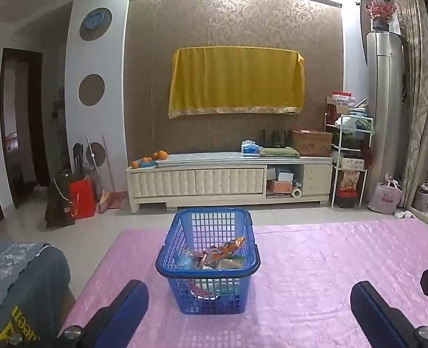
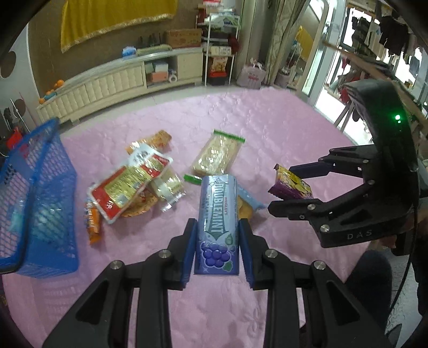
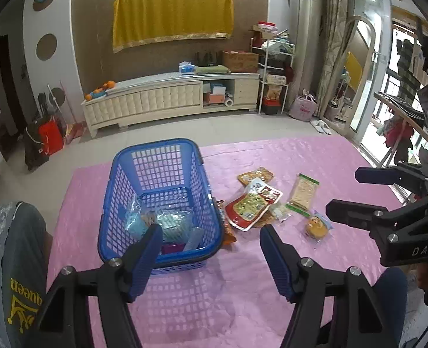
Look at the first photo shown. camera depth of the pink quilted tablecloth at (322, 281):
0.4 metres
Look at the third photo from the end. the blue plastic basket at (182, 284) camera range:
0.4 metres
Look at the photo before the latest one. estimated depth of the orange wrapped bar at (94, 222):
0.2 metres
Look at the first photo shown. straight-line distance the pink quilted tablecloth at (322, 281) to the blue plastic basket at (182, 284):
0.3 metres
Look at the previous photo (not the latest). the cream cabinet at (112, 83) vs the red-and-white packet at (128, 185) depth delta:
0.8 metres
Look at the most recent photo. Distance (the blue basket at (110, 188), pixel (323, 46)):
2.2 metres
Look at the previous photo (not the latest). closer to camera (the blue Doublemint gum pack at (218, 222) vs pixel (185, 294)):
the blue Doublemint gum pack at (218, 222)
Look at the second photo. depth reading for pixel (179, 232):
0.2 metres
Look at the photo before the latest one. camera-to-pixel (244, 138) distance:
0.3 metres
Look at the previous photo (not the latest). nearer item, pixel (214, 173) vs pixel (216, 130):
pixel (214, 173)
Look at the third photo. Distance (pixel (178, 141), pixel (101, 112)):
1.4 metres
